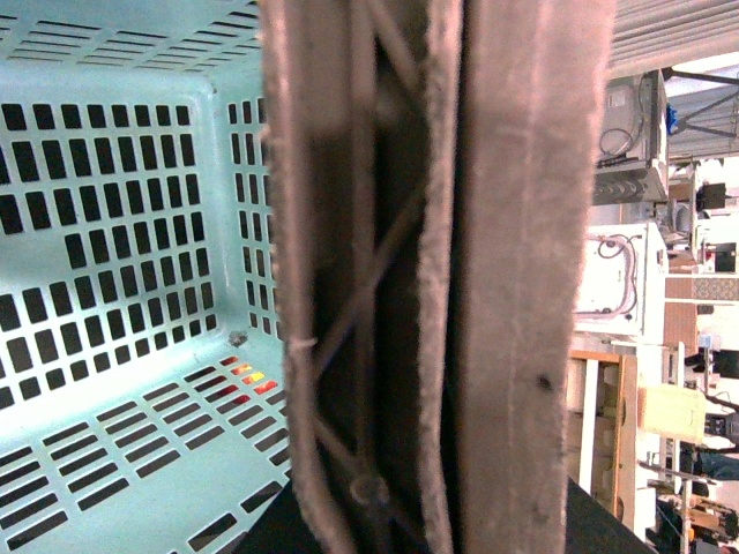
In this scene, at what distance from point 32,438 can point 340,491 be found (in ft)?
0.401

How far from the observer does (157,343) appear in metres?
0.157

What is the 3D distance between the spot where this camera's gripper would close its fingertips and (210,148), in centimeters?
10.4

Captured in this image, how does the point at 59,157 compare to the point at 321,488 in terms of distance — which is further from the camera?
the point at 59,157

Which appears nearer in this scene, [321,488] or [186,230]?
[321,488]

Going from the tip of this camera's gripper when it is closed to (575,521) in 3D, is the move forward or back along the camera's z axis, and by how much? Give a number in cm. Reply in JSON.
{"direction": "back", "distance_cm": 4.3}

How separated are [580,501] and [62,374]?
0.143 metres

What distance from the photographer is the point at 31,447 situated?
133mm

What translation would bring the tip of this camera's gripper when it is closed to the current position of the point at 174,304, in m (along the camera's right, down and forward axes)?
(-0.076, -0.014, 0.057)

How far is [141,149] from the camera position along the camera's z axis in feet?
0.457

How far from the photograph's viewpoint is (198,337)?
167 millimetres

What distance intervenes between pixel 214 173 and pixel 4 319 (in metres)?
0.074

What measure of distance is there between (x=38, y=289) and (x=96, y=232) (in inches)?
0.86

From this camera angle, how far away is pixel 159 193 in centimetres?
14.7

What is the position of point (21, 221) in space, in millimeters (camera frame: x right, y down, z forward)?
(-93, -16, 122)

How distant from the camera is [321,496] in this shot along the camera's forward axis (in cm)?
6.1

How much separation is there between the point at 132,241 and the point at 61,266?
2.0 centimetres

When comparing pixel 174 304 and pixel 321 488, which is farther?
pixel 174 304

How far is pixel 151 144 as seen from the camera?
0.463 ft

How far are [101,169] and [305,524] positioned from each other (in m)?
0.120

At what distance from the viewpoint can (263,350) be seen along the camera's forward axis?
16.8 centimetres

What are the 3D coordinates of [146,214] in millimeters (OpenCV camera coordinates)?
(-70, -22, 145)

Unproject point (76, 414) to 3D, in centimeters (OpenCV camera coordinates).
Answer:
(-9.1, 4.1, 14.2)

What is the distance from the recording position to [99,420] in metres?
0.143
